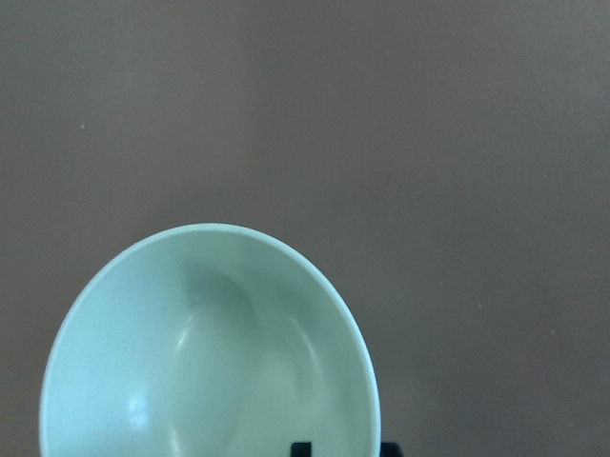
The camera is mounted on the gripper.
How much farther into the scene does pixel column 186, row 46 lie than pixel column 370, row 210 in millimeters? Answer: 45 mm.
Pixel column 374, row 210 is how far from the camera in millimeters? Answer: Pixel column 374, row 210 sits about 203 mm away.
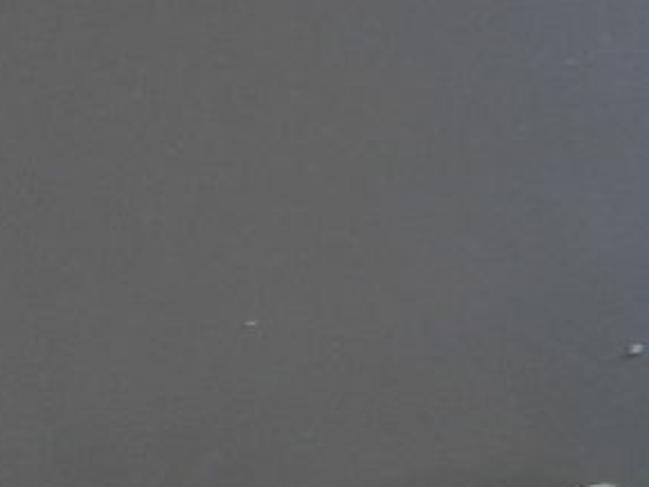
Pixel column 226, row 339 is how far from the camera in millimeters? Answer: Pixel column 226, row 339 sits about 234 mm away.
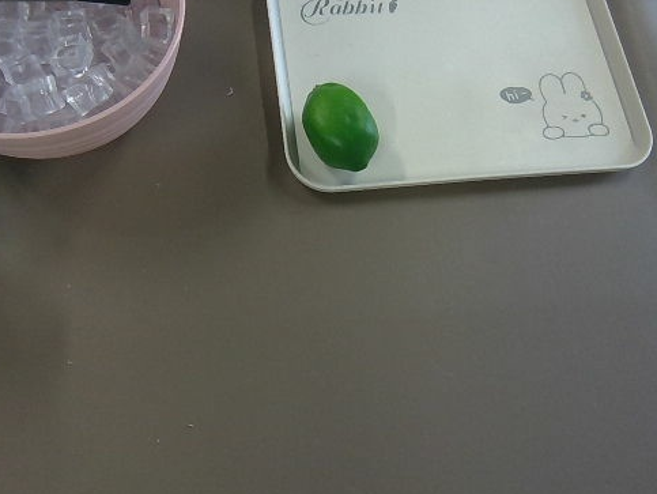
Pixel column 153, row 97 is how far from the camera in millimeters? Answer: Pixel column 153, row 97 sits about 414 mm away.
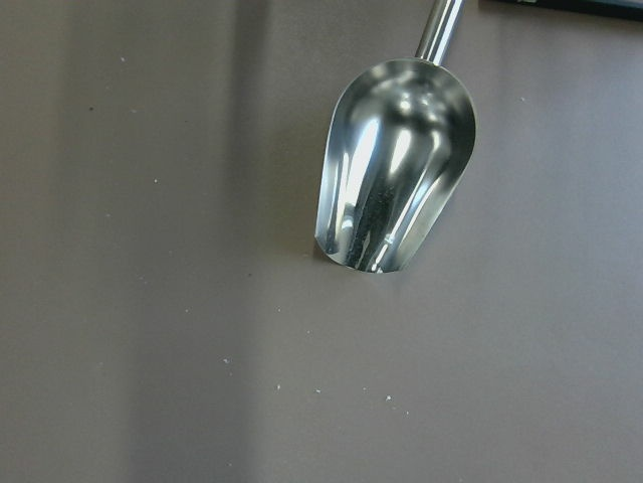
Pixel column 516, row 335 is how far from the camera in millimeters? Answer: Pixel column 516, row 335 sits about 345 mm away.
